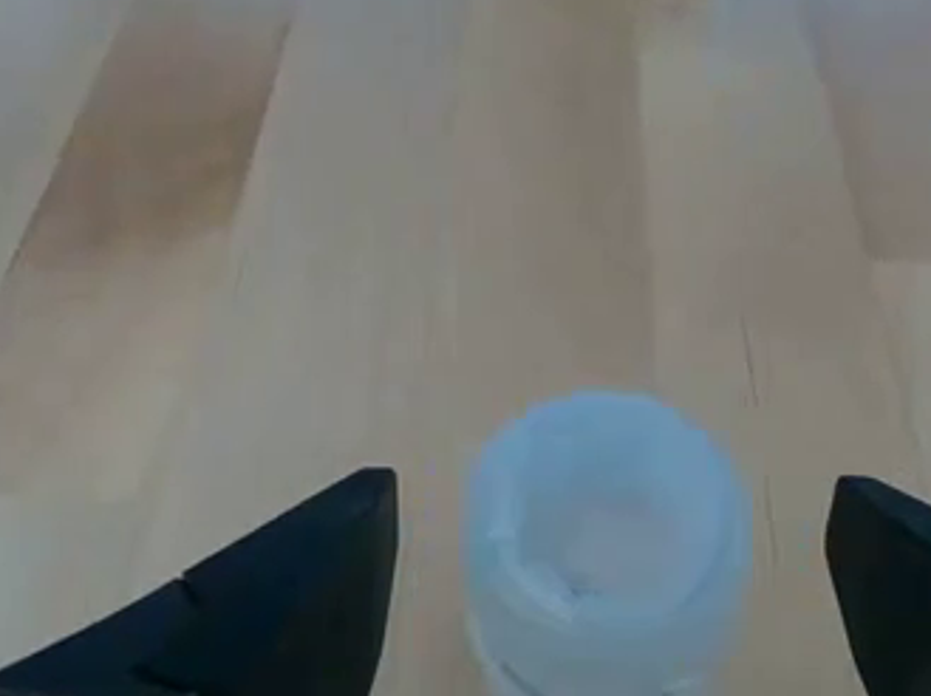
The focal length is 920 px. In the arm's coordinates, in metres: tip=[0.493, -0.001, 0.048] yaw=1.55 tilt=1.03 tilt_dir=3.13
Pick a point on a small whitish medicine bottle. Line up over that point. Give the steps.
Small whitish medicine bottle: at (606, 584)
Spot straight below the gripper: (619, 520)
Gap right in the picture ≈ -0.003 m
Gap up in the picture ≈ -0.010 m
Picture right, in the arm's axes = (cos(yaw), sin(yaw)) = (cos(1.55), sin(1.55)) = (0.021, 1.000)
Picture up, in the arm's axes = (-sin(yaw), cos(yaw)) = (-1.000, 0.021)
Move = gap right * picture right + gap up * picture up = -0.003 * (0.021, 1.000) + (-0.010) * (-1.000, 0.021) = (0.010, -0.003) m
Goal = tip + move = (0.493, -0.001) + (0.010, -0.003) = (0.503, -0.004) m
Length of the move = sqrt(0.010^2 + (-0.003)^2) = 0.010 m
Lined up before moving (within 0.02 m)? 0.010 < 0.02, so yes
